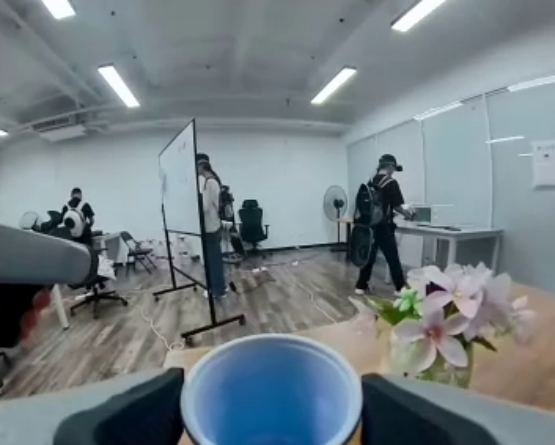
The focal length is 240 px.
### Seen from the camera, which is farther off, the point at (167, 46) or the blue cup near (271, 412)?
The point at (167, 46)

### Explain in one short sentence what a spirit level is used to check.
A spirit level checks whether a surface is perfectly horizontal or vertical.

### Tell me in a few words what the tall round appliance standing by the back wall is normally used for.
Blowing air to cool people

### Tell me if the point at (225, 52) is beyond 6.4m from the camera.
No

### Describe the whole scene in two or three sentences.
A wide-angle view shows a bright room with white walls, a wood-look floor and long ceiling lights, where three people wearing backpacks stand around the room. A whiteboard on a wheeled stand, a fan, office chairs and desks are spread about. In the foreground, a blue cup sits between dark gripper fingers, with pink and white flowers on a wooden table to the right.

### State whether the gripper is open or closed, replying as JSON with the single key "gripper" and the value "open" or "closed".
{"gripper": "closed"}

